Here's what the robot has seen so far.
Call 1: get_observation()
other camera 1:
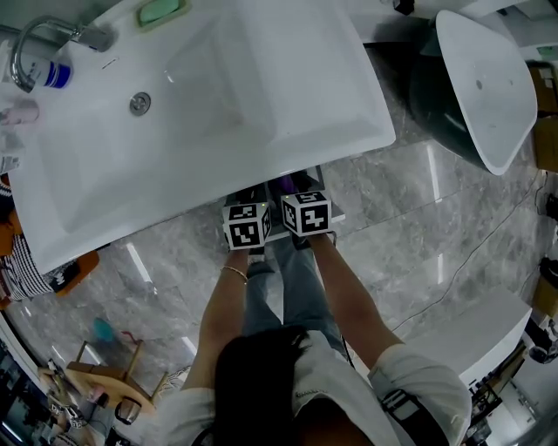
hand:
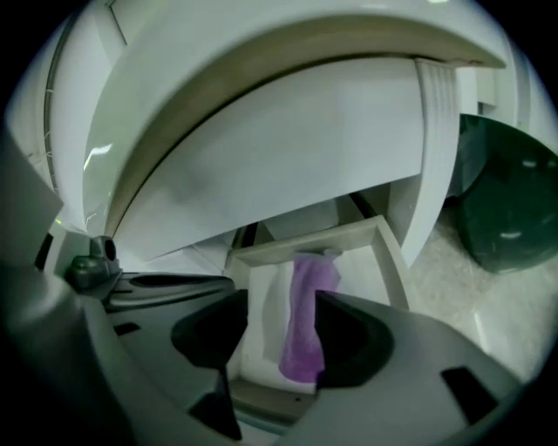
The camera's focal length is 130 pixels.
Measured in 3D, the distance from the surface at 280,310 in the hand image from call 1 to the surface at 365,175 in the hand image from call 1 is 21cm.
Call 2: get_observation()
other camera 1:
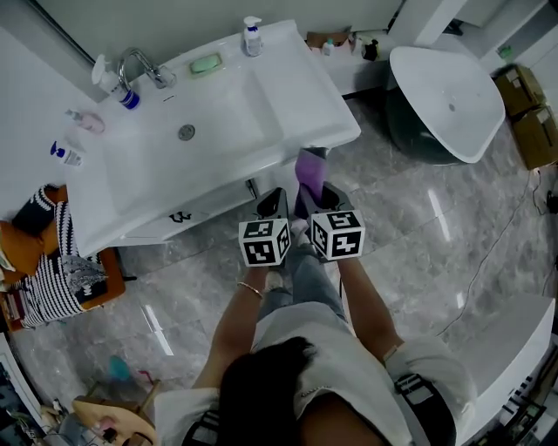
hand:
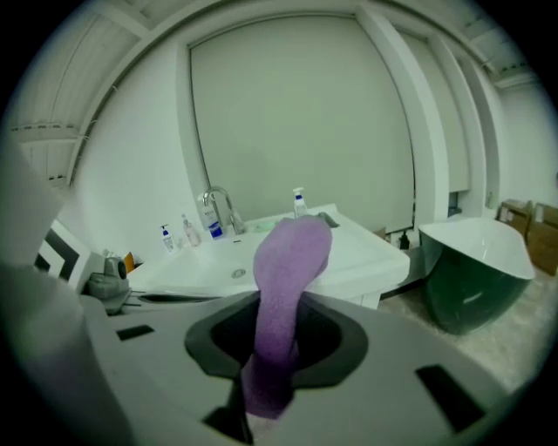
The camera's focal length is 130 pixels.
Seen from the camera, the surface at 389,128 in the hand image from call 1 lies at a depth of 6cm.
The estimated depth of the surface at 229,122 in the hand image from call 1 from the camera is 6cm.
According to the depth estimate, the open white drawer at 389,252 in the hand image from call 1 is 13cm from the camera.
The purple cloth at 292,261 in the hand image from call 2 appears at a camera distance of 10cm.
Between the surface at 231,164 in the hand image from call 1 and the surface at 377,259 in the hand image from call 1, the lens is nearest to the surface at 231,164 in the hand image from call 1.
